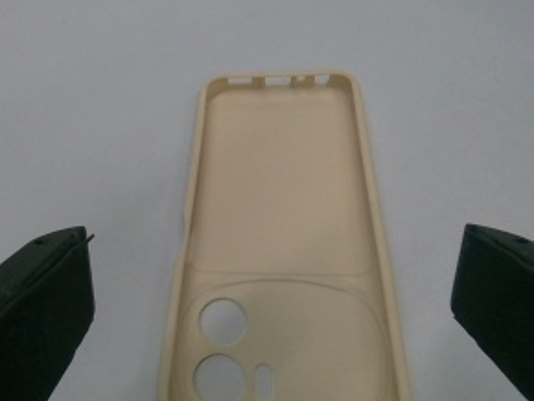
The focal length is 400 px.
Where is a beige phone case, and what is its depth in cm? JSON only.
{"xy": [284, 368], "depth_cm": 14.1}
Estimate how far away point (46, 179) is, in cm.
19.7
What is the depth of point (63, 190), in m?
0.19
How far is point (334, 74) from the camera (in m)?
0.22
